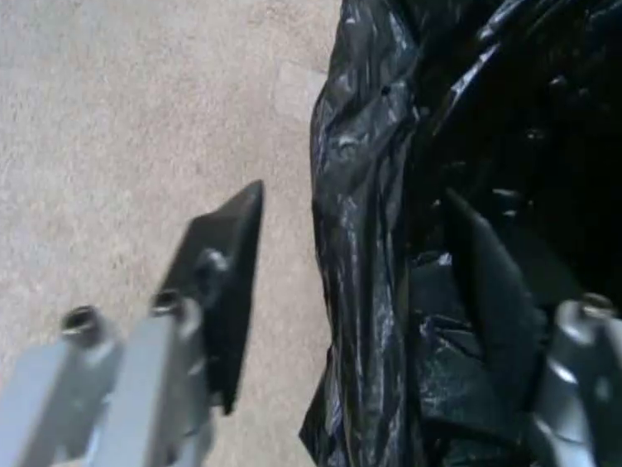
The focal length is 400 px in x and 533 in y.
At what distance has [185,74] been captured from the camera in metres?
0.35

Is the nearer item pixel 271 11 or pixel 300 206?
pixel 300 206

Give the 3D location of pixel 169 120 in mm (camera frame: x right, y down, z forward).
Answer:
(-117, -70, 335)

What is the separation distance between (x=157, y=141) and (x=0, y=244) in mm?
126

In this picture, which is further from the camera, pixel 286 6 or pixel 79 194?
pixel 286 6

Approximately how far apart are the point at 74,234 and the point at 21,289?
0.04m

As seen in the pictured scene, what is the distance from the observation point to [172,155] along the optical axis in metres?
0.33

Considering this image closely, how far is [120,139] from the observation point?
1.070ft

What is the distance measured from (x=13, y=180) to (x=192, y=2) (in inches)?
7.33

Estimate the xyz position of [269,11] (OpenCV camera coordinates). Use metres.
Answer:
(-0.039, -0.154, 0.373)

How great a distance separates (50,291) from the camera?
291 mm

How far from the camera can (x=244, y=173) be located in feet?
1.08

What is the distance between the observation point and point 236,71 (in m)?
0.35

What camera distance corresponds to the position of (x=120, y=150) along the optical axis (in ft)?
1.06

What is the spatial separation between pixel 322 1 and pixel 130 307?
264 millimetres

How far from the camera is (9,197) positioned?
0.31 m

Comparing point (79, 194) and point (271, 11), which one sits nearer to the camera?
point (79, 194)

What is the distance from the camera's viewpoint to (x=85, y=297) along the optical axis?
29.1 centimetres

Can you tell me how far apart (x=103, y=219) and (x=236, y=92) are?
0.13 metres

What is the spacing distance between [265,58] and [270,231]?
0.403 feet

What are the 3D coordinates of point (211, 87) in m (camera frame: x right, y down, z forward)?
(-0.086, -0.094, 0.346)
